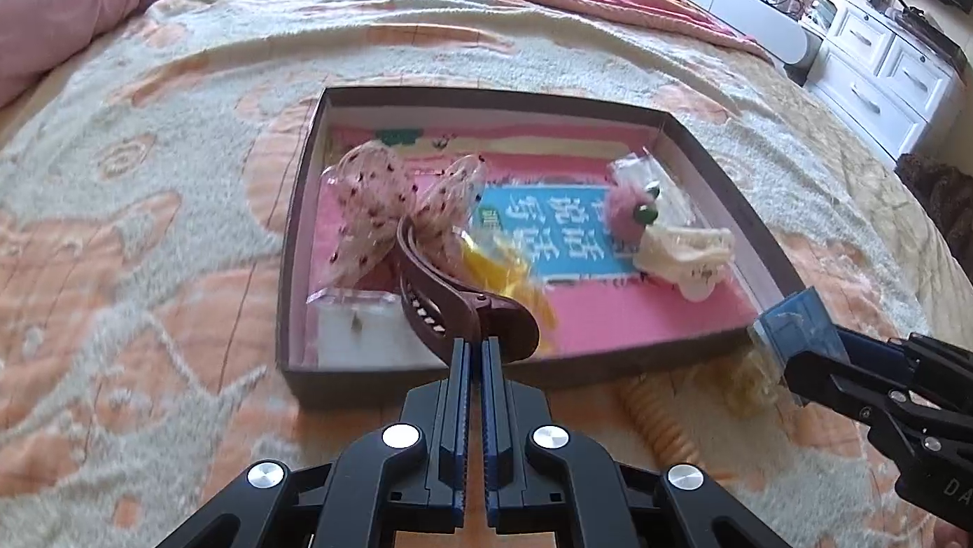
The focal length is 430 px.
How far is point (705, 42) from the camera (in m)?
0.74
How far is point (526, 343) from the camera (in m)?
0.14
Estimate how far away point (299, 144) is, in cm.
30.3
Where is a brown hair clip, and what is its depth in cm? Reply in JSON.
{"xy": [444, 310], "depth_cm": 14.4}
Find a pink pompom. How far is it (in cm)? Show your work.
Position in the image: (623, 199)
Edges: (616, 239), (634, 185)
Apparent size = √((634 - 616)² + (239 - 185)²) = 57 px
Actual size ≈ 3.6 cm
Depth = focal length · actual size / apparent size = 430 · 3.6 / 57 = 27.2 cm
